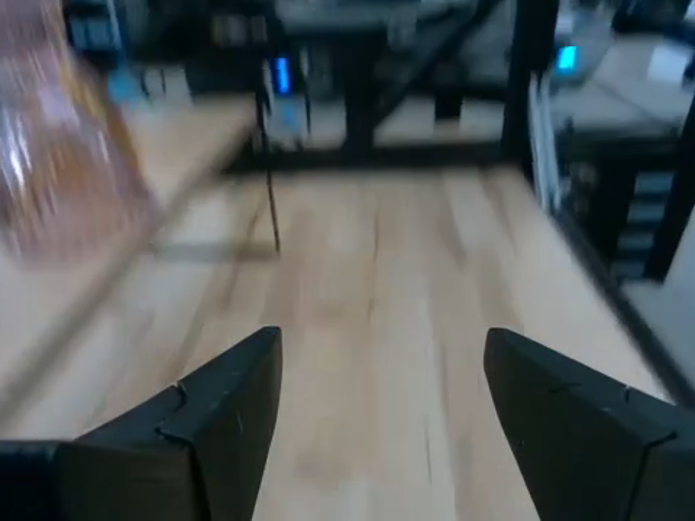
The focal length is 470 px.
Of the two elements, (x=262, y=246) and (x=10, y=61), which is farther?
(x=262, y=246)

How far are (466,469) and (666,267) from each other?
56.1cm

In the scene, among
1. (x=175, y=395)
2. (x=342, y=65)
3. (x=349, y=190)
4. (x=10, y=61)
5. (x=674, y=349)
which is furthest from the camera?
(x=342, y=65)

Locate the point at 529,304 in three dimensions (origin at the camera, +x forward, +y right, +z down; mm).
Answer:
(375, 145, 35)

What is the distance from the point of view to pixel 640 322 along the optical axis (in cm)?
34.8

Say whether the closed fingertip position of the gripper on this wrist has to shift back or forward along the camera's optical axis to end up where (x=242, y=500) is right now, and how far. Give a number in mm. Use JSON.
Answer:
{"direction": "back", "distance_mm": 30}

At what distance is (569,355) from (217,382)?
1.018 feet

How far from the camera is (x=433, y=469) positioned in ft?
0.847

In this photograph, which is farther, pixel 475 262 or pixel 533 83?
pixel 533 83

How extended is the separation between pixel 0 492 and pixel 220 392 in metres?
0.037

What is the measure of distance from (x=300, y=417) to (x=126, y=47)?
36.1 cm

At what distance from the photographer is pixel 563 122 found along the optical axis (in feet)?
2.173

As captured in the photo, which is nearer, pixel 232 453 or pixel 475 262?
pixel 232 453

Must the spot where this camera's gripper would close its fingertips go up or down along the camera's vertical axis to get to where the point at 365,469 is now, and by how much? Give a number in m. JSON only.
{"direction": "down", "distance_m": 0.097}

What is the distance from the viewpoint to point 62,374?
0.332 meters

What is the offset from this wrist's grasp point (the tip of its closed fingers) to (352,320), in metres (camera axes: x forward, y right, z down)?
(0.260, -0.005, 0.027)

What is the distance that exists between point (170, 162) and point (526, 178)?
17.42 inches

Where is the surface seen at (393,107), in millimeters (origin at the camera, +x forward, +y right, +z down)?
(565, 55, -183)

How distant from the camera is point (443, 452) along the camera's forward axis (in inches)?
10.53

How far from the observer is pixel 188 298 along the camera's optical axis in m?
0.401

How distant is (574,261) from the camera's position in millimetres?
422

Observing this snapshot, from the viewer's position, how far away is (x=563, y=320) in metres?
0.356

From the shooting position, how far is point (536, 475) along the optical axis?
0.278 feet

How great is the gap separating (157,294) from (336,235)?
0.590 feet

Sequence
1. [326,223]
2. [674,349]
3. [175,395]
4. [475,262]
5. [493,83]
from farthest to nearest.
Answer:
[493,83]
[326,223]
[475,262]
[674,349]
[175,395]

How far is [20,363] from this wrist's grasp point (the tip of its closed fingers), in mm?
109

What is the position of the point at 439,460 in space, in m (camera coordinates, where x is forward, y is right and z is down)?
(0.263, 0.052, 0.113)
